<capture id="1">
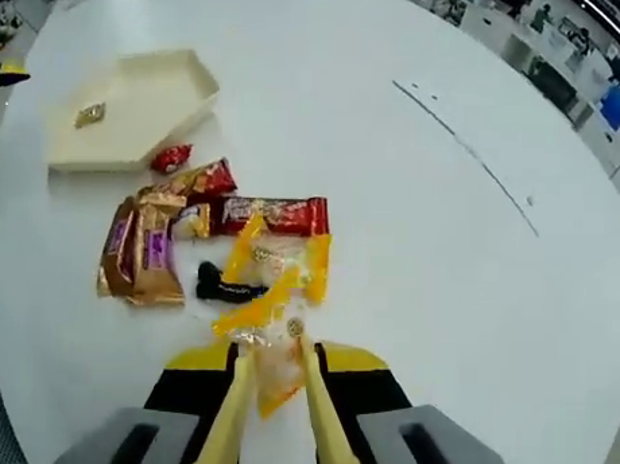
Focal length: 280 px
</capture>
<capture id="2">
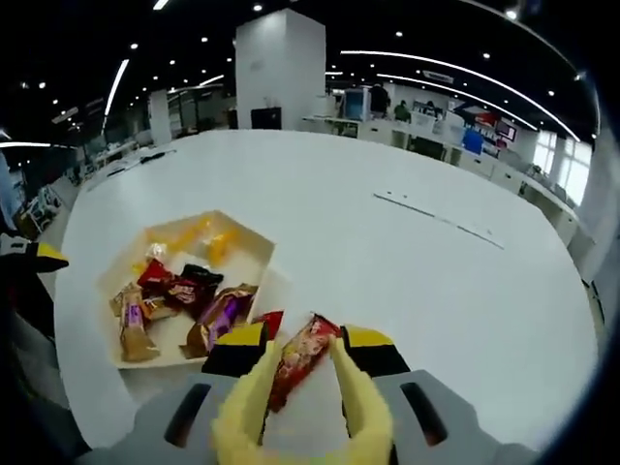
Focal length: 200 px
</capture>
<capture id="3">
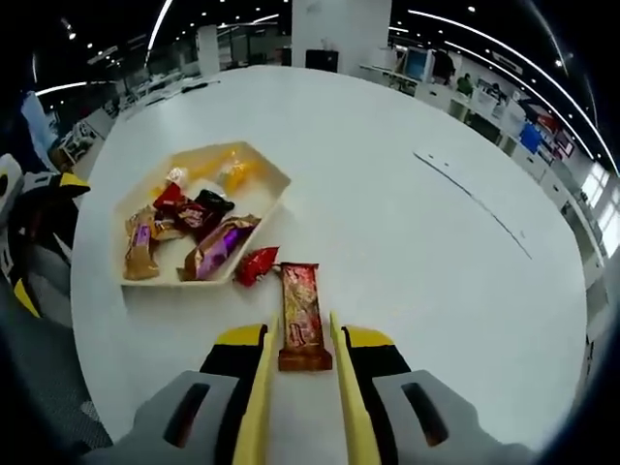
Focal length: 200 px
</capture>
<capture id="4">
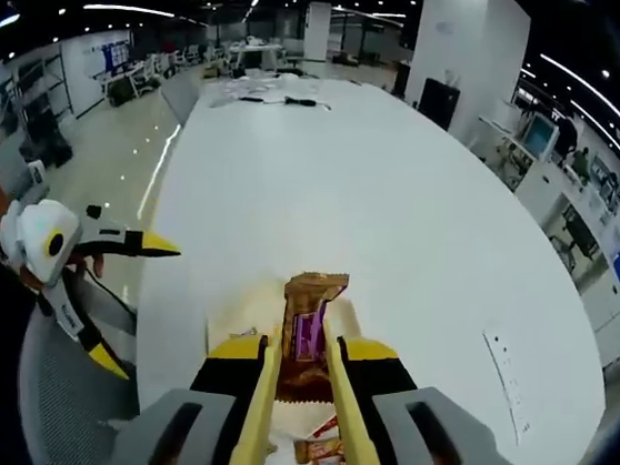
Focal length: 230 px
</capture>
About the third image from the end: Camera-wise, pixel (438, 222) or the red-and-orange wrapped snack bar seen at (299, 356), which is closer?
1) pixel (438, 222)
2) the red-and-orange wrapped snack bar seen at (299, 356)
2
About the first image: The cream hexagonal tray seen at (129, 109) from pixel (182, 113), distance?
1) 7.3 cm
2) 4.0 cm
1
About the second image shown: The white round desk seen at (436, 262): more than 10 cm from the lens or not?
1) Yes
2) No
1
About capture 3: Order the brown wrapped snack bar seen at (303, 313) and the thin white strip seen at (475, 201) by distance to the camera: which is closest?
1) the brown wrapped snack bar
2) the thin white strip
1
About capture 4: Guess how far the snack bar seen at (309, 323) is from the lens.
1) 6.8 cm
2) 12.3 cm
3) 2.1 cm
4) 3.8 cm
2
